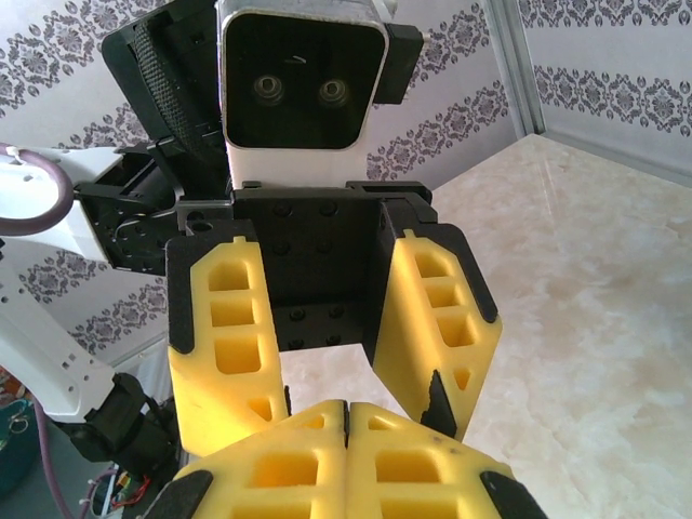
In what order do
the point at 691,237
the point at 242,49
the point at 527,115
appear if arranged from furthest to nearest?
the point at 527,115 → the point at 691,237 → the point at 242,49

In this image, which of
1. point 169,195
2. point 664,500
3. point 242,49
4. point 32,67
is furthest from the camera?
point 32,67

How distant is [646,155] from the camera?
590 millimetres

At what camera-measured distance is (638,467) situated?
319 mm

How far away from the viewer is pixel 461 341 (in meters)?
0.13

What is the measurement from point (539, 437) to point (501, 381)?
68 mm

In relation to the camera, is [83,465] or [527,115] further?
[527,115]

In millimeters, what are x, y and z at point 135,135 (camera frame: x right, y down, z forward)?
(-333, -203, 667)

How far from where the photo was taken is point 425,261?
13.8 cm

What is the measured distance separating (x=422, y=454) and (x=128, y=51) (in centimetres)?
20.2

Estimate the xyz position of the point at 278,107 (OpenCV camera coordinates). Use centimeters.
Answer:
(-2.0, -4.7, 12.8)

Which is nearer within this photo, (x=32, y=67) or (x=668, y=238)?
(x=668, y=238)

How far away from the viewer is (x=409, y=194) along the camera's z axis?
0.16 metres

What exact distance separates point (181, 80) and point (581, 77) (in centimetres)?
64.8

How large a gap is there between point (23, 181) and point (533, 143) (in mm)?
730

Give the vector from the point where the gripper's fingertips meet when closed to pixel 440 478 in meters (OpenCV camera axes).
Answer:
(0.014, -0.001, -0.026)

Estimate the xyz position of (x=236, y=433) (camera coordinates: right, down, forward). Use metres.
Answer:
(-0.025, 0.038, 0.096)

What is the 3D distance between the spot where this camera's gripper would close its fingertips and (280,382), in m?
0.02

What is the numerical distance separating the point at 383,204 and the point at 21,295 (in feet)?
1.37

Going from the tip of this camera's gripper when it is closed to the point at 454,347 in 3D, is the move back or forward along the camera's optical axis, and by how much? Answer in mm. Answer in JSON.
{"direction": "forward", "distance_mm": 34}

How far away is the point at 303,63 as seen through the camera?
117mm

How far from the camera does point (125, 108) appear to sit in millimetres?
647

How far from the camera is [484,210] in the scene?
65.7 cm

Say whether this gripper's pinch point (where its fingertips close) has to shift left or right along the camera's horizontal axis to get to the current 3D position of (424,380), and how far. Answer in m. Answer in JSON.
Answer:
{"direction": "right", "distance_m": 0.021}

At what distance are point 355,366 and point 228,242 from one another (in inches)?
17.03

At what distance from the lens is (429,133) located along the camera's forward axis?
778 mm

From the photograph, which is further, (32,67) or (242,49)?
(32,67)
